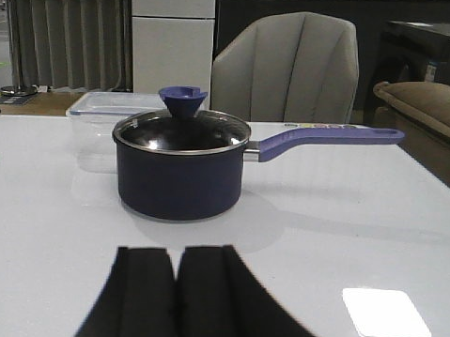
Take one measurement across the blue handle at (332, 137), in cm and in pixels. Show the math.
Physical size ≈ 15.8 cm
Edges: (260, 148), (394, 129)
Size in the image = √((394 - 260)² + (148 - 129)²) = 135 px
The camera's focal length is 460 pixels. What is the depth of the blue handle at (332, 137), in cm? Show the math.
Distance from the camera = focal length · physical size / size in the image = 460 · 15.8 / 135 = 53.8 cm
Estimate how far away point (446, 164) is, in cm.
131.2
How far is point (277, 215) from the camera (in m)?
0.568
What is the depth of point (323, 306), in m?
0.413
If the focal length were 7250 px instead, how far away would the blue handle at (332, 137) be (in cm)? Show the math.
Distance from the camera = focal length · physical size / size in the image = 7250 · 15.8 / 135 = 848.5 cm
